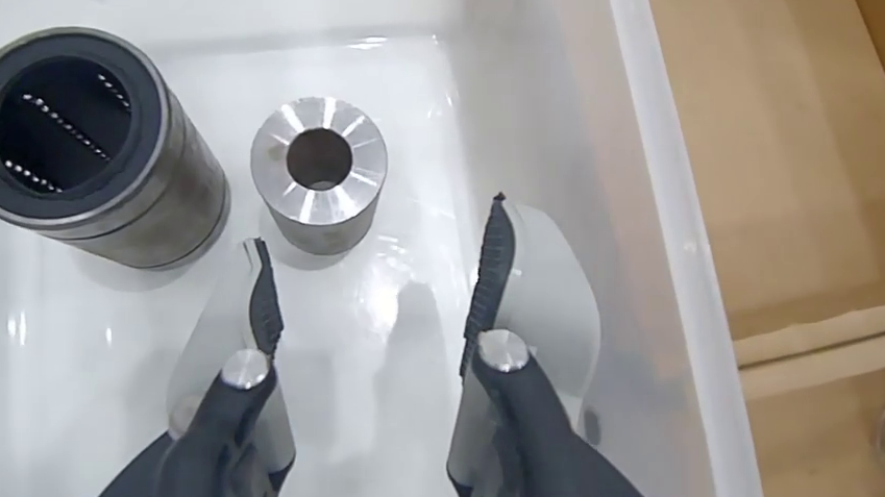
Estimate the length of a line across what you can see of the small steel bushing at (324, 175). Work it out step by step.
True size ≈ 3.8 cm
Endpoints: (251, 154), (380, 192)
Size in pixels = √((380 - 251)² + (192 - 154)²) = 134 px
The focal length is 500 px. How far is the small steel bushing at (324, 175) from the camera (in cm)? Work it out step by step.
Distance from the camera = focal length · true size / size in pixels = 500 · 3.8 / 134 = 14.2 cm
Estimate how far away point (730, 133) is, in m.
0.208
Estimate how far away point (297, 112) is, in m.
0.143
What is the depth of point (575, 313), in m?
0.098
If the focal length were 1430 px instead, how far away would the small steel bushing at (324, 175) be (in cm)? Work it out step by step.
Distance from the camera = focal length · true size / size in pixels = 1430 · 3.8 / 134 = 40.6 cm
